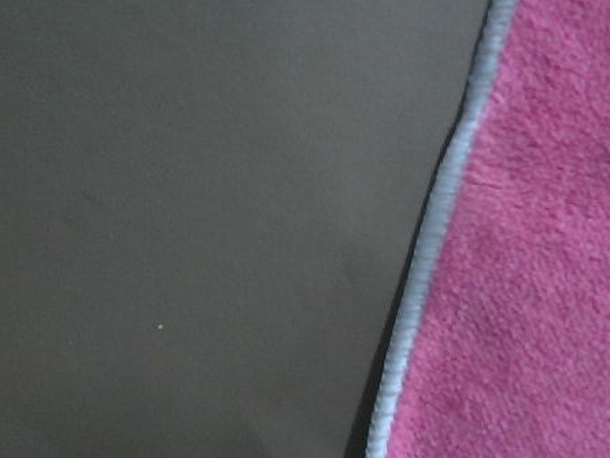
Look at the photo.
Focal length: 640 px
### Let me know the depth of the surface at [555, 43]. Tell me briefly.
The range from the camera to the surface at [555, 43] is 15.5 centimetres.

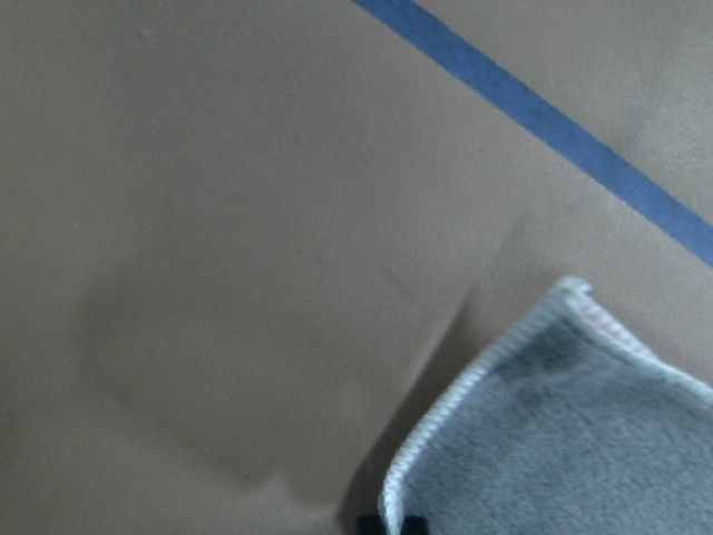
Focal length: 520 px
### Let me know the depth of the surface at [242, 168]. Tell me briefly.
The range from the camera to the surface at [242, 168] is 14.8 centimetres.

